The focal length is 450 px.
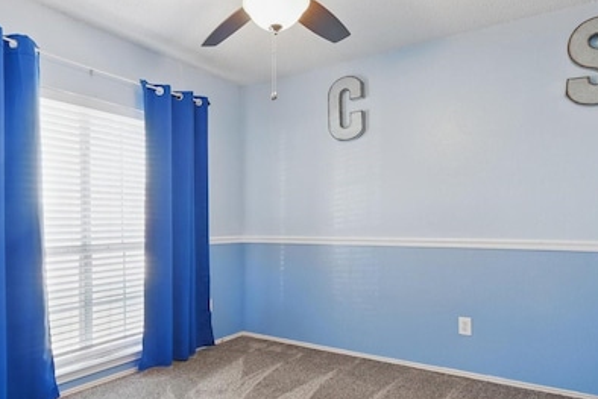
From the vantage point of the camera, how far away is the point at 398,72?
3.48m

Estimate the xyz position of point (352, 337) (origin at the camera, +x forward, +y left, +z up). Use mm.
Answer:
(3532, -394, -1070)

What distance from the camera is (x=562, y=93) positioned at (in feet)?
9.77

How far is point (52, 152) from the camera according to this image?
248 cm

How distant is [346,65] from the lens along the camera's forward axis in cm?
369

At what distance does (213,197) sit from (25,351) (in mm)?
1936

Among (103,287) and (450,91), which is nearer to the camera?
(103,287)

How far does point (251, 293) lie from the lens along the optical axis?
4.02m

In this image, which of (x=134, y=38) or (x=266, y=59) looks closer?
(x=134, y=38)

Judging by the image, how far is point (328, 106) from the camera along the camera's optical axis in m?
3.75

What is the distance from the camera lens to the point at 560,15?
3008mm

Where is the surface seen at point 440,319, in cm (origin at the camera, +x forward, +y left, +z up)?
(325, -95, -83)

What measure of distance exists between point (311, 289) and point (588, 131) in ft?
6.82

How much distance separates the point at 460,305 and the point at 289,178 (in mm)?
1637

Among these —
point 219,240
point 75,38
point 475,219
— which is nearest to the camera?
point 75,38

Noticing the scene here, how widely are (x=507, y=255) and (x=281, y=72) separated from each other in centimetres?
218

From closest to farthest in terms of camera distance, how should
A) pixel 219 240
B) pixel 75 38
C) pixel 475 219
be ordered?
1. pixel 75 38
2. pixel 475 219
3. pixel 219 240

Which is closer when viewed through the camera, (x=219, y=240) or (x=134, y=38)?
(x=134, y=38)

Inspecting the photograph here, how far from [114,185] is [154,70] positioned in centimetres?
94

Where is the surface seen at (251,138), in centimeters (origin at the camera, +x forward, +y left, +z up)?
(412, 46, 55)

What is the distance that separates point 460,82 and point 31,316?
3.05m

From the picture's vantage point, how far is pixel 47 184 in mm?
2440

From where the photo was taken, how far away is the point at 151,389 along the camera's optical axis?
2.61 metres
